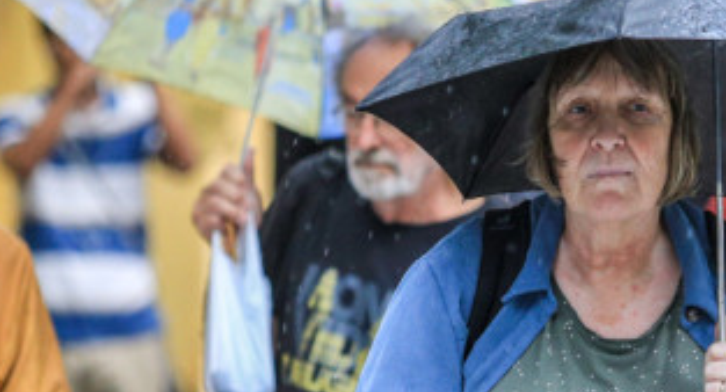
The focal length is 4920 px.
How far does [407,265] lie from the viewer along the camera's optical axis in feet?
33.3

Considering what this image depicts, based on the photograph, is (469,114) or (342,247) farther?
(342,247)

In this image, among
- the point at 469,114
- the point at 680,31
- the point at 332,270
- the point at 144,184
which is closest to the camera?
the point at 680,31

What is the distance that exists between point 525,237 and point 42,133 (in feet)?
27.6

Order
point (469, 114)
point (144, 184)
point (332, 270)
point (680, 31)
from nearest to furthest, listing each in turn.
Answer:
point (680, 31), point (469, 114), point (332, 270), point (144, 184)

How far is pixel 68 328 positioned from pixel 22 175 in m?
0.58

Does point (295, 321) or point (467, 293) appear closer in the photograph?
point (467, 293)

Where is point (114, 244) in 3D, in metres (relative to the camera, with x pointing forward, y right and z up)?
(16.41, -0.83, -0.16)

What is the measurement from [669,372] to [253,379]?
2508 mm

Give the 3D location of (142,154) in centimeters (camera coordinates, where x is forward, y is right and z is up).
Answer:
(1666, -74, 14)

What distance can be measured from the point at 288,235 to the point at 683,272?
2.91 m

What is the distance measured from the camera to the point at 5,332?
1036 cm

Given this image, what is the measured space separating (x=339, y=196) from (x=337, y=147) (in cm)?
80

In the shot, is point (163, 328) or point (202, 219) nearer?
point (202, 219)

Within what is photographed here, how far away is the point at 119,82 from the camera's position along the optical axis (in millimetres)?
16692

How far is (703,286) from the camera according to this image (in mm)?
7803

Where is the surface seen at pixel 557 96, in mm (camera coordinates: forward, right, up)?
(7849, 311, 159)

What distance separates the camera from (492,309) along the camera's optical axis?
25.6 feet

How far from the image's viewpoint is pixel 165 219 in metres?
18.2

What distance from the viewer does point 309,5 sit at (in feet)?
35.9

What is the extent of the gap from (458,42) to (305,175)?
3.20 m

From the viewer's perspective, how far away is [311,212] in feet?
35.0

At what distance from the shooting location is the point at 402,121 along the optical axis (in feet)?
27.3
